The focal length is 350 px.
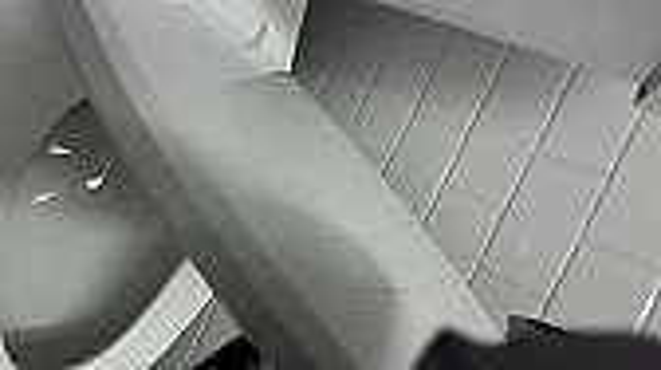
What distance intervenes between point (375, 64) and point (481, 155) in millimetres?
237

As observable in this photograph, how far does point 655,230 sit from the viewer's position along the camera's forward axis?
40.2 centimetres

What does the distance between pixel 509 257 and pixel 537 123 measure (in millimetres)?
185

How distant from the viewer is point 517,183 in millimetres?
474

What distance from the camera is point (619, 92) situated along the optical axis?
432 millimetres

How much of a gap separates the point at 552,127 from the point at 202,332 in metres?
0.626

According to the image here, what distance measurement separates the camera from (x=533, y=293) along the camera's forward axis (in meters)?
0.443

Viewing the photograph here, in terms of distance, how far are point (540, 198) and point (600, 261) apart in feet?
0.319

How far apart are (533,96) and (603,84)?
0.255 feet

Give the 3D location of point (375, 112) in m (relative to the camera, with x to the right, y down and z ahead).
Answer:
(0.083, -0.137, 0.583)

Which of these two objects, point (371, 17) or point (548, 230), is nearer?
point (548, 230)

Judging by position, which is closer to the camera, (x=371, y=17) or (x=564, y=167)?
(x=564, y=167)

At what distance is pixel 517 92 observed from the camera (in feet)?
1.612

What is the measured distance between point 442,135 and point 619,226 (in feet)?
0.798

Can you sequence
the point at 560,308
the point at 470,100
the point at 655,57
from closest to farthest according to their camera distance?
the point at 655,57
the point at 560,308
the point at 470,100

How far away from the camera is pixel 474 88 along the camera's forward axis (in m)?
0.518

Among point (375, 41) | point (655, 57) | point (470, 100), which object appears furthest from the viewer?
point (375, 41)

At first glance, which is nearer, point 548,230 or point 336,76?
point 548,230

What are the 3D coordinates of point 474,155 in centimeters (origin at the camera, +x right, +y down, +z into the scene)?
(21.3, -5.6, 50.4)

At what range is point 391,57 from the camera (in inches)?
23.08

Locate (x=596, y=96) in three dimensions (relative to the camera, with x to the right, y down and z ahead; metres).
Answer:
(0.344, -0.125, 0.445)

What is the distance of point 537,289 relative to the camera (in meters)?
0.442

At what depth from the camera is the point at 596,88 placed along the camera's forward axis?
445mm
